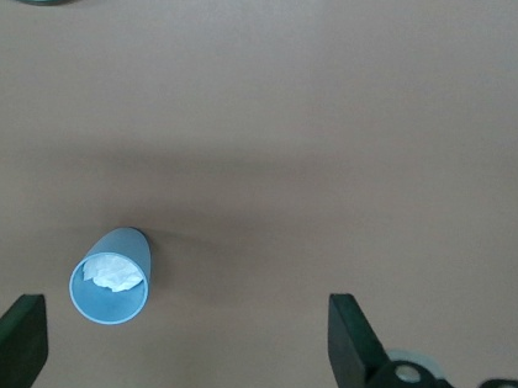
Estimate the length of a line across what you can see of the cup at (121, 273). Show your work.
Real size ≈ 10.0 cm
Edge pixels: (82, 313), (149, 246)
Size in pixels = √((149 − 82)² + (313 − 246)²) = 95 px
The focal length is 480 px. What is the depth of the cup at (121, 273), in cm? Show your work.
Distance from the camera = focal length × real size / size in pixels = 480 × 10.0 / 95 = 50.5 cm
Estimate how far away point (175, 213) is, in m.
0.577
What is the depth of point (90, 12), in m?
0.536
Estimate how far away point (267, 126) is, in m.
0.561
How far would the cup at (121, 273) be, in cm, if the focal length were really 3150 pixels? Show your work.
Distance from the camera = focal length × real size / size in pixels = 3150 × 10.0 / 95 = 331.6 cm
